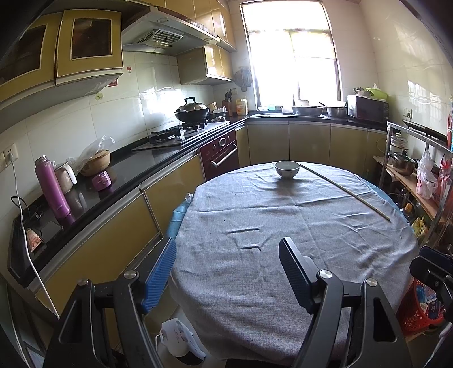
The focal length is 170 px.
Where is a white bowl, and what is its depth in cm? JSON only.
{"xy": [286, 169], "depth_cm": 75.7}
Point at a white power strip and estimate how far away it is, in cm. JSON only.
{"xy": [178, 337], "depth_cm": 52.2}
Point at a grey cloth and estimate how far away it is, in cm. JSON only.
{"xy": [283, 226], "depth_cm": 48.8}
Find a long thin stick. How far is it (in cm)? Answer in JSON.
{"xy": [361, 200], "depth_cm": 51.7}
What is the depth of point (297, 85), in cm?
176.7
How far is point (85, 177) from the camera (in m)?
0.70
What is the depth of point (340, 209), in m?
0.50
